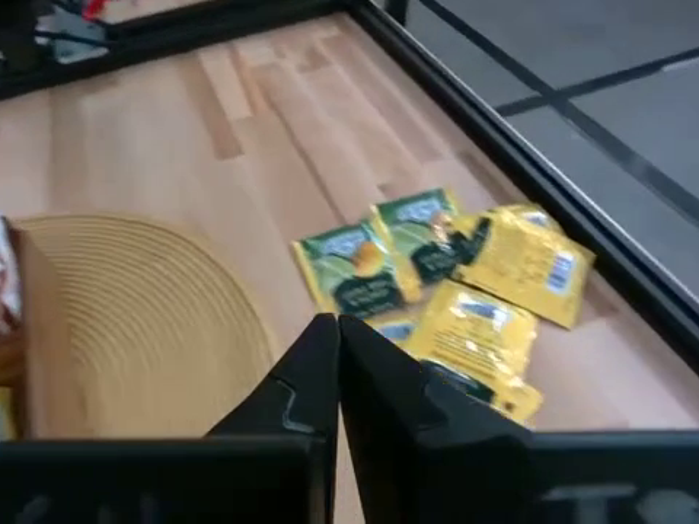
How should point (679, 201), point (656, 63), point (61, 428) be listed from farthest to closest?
point (656, 63)
point (679, 201)
point (61, 428)

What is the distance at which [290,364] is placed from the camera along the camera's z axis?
3.06 inches

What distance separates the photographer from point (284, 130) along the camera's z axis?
427mm

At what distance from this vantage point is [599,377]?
0.283m

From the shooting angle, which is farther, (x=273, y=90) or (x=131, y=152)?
(x=273, y=90)

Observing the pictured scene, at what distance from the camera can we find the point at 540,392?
10.93 inches

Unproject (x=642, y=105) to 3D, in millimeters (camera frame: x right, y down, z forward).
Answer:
(1089, -585, 1869)

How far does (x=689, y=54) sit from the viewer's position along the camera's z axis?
6.805ft

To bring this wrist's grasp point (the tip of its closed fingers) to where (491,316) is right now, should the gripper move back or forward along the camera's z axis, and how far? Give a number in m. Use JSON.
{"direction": "forward", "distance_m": 0.186}

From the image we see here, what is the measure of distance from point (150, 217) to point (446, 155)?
247mm

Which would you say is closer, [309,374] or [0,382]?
[309,374]

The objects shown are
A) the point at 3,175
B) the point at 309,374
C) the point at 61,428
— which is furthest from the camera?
the point at 3,175

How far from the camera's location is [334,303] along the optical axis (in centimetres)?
31.1

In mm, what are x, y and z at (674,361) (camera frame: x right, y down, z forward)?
(185, 57, 290)

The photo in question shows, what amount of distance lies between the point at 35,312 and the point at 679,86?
2323 millimetres

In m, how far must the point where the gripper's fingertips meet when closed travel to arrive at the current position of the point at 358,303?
0.200

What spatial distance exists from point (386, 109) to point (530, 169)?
0.145 metres

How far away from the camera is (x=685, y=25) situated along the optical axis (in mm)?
2215

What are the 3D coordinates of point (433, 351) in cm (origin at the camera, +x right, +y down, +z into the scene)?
(4.7, 5.1, 27.8)

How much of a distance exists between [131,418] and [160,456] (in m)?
0.267

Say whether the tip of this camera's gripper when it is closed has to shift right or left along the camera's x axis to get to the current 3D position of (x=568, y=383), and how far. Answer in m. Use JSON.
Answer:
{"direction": "right", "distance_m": 0.124}

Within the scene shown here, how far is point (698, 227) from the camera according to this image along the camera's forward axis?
149.1 centimetres

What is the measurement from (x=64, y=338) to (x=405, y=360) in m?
0.280

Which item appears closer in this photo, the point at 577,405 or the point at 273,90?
the point at 577,405

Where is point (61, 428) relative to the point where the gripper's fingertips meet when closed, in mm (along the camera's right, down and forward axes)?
(-149, 70, 123)

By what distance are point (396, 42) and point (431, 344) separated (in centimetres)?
35.0

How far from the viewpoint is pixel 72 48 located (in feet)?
1.581
